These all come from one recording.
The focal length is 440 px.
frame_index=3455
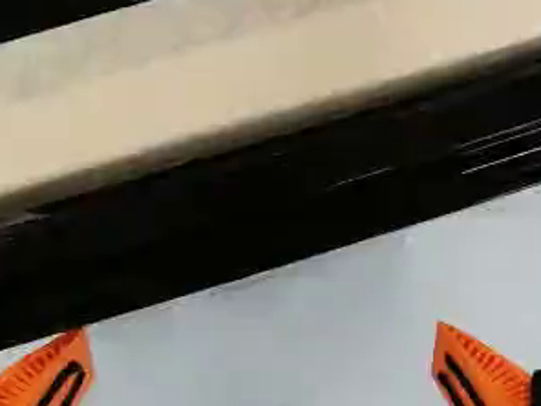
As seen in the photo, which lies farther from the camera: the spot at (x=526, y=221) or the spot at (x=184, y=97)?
The spot at (x=526, y=221)

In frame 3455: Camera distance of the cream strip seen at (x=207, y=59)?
About 15.4 cm

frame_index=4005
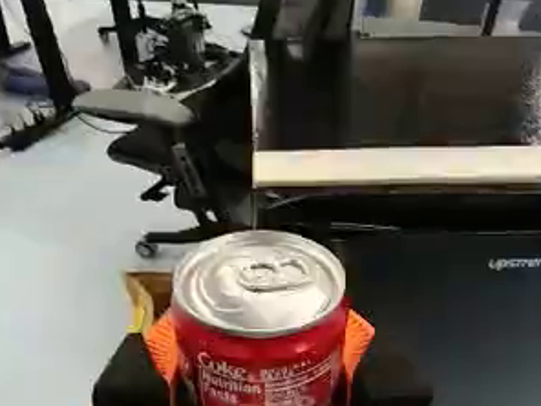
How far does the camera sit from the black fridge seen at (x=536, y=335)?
About 44.6 cm

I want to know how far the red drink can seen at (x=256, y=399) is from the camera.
About 12.8 cm

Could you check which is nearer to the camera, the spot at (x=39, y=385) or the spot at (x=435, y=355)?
The spot at (x=435, y=355)

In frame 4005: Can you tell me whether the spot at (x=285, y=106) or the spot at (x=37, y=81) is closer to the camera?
The spot at (x=285, y=106)

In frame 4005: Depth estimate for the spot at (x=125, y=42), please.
About 250.6 cm

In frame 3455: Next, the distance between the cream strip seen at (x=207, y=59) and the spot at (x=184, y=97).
About 1.6 cm

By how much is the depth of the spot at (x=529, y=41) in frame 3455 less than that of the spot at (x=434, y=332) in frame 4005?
27.8 cm

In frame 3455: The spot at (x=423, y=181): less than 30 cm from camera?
Yes

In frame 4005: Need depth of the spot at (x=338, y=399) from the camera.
About 14.7 cm

